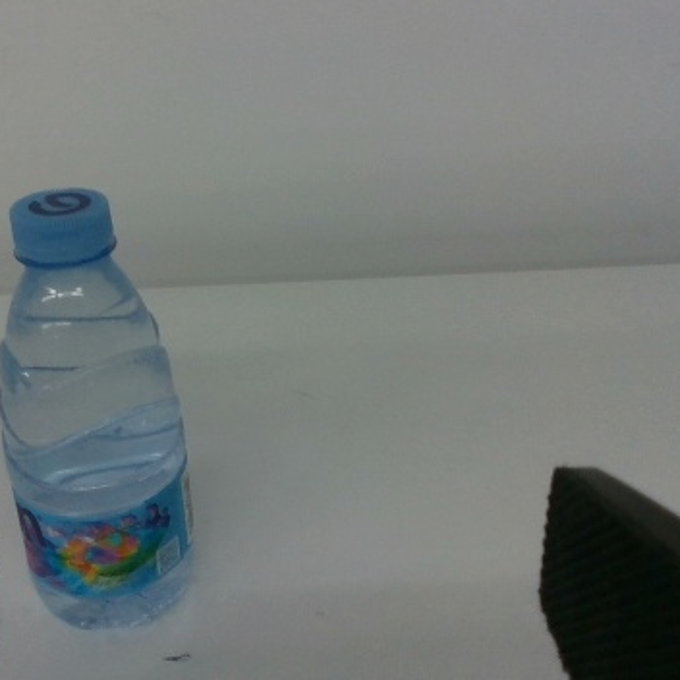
How far do the arm's fingertips sit from the bottle? Tell me briefly.
Approximately 18 centimeters.
